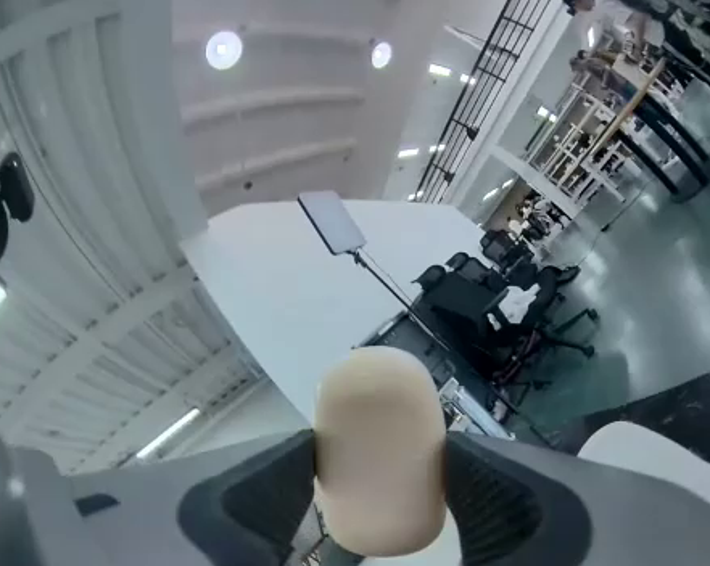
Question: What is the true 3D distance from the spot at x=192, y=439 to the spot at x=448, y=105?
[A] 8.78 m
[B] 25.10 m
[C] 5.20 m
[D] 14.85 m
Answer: [A]

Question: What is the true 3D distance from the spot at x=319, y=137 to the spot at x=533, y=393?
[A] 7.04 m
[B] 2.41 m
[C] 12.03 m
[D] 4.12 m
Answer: [A]

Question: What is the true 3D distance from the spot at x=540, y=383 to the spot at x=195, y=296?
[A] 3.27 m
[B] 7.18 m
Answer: [A]

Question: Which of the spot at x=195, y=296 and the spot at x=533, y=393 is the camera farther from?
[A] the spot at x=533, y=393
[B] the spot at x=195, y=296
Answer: [B]

